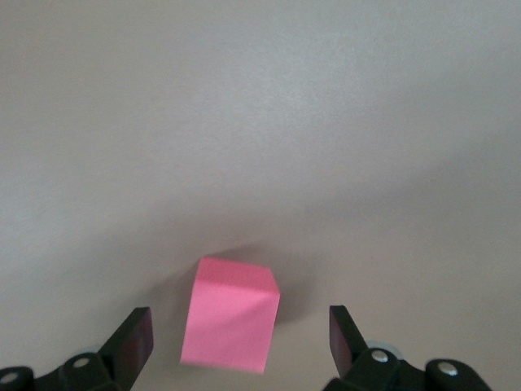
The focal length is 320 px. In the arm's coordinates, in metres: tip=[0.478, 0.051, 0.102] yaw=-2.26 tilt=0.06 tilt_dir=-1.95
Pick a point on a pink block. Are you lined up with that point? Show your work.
Pink block: pixel (236, 295)
Going straight down, the gripper lands at: (241, 253)
Offset right in the image ≈ -0.003 m
Offset up in the image ≈ -0.013 m
Image right, in the arm's axes = (cos(yaw), sin(yaw)) = (cos(-2.26), sin(-2.26)) = (-0.636, -0.772)
Image up, in the arm's axes = (-sin(yaw), cos(yaw)) = (0.772, -0.636)
Move = offset right × image right + offset up × image up = -0.003 × (-0.636, -0.772) + (-0.013) × (0.772, -0.636) = (-0.008, 0.011) m
New position = tip + move = (0.478, 0.051) + (-0.008, 0.011) = (0.470, 0.062) m
Distance to move = √((-0.008)² + 0.011²) = 0.014 m
Lined up (within 0.02 m)? 0.014 < 0.02, so yes
